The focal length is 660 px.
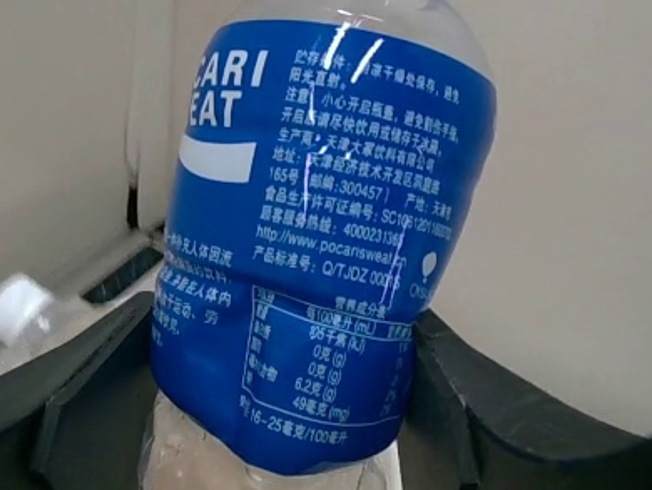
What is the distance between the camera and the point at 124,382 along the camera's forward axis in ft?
0.370

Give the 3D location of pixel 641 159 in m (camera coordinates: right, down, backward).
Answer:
(0.245, -0.066, -0.517)

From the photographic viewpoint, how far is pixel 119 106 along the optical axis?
67.1 cm

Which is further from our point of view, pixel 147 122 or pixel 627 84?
pixel 147 122

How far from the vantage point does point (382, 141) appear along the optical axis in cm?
10.4

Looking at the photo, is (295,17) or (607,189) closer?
(295,17)

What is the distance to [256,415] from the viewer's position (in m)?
0.110

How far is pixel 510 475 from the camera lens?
0.062 metres

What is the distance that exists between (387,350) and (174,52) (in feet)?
2.141

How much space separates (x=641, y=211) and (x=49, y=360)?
53.1 centimetres

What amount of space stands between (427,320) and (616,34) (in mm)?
438

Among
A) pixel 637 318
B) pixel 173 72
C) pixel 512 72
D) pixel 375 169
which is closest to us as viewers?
pixel 375 169

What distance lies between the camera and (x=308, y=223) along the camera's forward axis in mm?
105

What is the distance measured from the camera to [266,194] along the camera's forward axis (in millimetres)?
106

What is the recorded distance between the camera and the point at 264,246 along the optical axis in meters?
0.107

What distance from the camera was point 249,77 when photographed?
0.350ft

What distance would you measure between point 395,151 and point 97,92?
59.3 cm

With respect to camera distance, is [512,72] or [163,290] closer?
[163,290]

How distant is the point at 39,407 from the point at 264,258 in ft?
0.134

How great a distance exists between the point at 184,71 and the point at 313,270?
0.647 meters

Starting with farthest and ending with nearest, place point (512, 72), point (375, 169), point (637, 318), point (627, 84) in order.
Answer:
point (637, 318) → point (512, 72) → point (627, 84) → point (375, 169)

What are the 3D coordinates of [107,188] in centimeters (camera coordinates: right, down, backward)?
(-24.3, -6.3, -72.1)

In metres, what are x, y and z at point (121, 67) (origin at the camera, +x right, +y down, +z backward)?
(-0.205, -0.177, -0.644)
